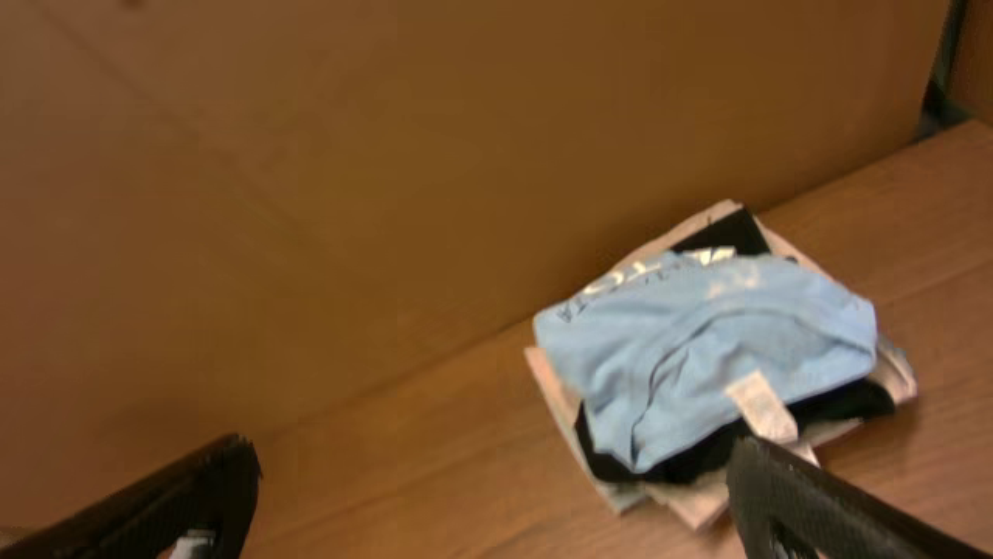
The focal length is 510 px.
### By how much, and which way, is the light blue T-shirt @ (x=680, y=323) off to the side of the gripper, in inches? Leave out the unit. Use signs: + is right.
+5.7

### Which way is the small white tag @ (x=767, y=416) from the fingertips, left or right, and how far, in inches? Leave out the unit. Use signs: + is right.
+7.9

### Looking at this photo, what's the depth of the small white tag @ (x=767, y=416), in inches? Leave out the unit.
14.5

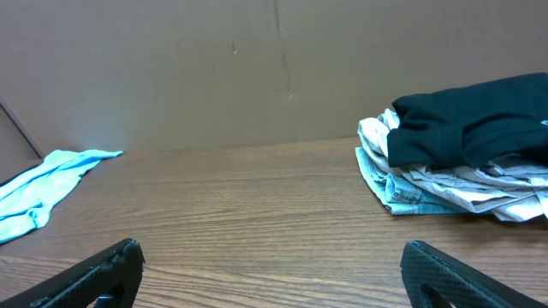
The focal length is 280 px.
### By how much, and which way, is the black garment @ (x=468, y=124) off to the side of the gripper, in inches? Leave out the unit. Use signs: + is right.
+8.4

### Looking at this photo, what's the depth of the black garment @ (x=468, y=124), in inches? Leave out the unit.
11.8

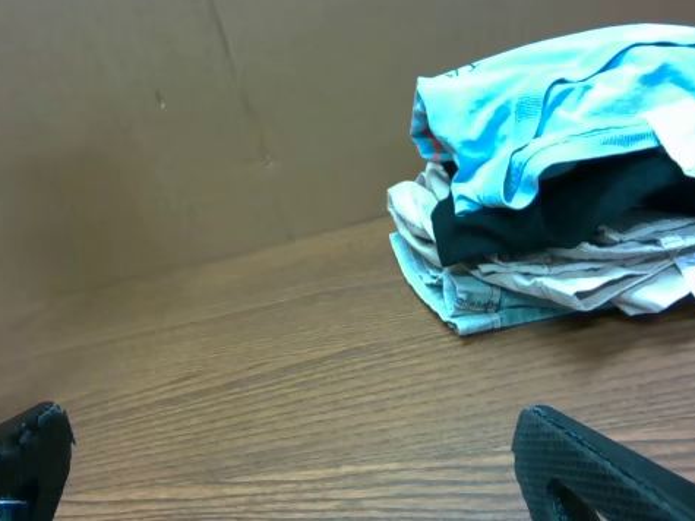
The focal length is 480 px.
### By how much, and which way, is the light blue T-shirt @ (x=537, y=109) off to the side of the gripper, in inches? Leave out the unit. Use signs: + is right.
+6.4

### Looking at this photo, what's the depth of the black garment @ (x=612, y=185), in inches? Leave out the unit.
11.4

